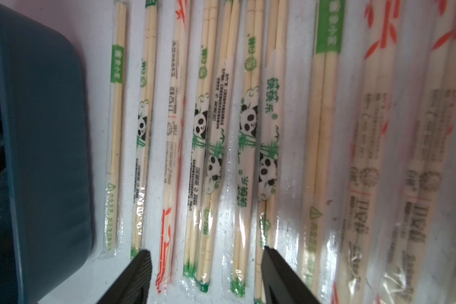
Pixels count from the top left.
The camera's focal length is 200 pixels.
How far to go forward till I'm level with the teal storage box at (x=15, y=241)? Tell me briefly.
The teal storage box is 28 mm ahead.
left or right for the teal storage box
Tell me briefly.
left
